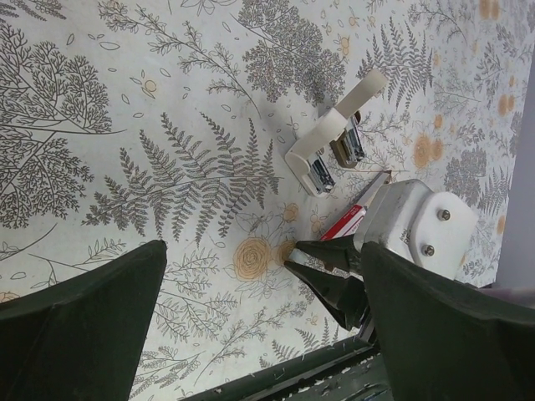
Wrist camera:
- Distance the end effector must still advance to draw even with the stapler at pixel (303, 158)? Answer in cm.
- About 12.3 cm.
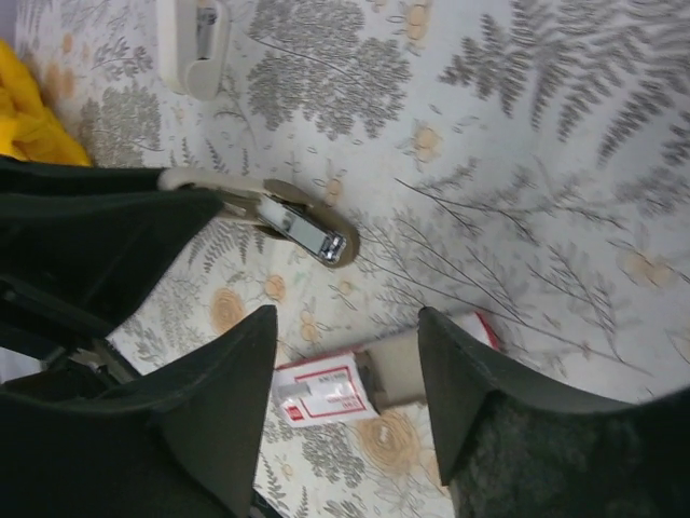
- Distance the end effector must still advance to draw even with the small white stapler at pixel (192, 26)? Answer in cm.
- About 20.4 cm.
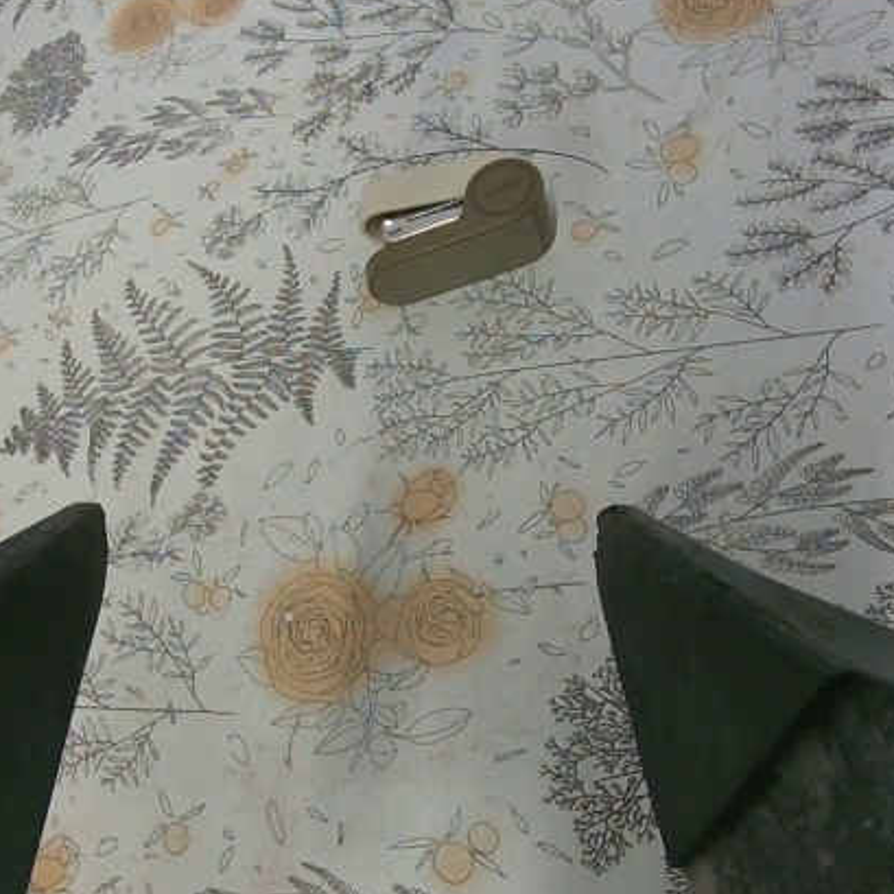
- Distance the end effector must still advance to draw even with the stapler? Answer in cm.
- About 14.7 cm.
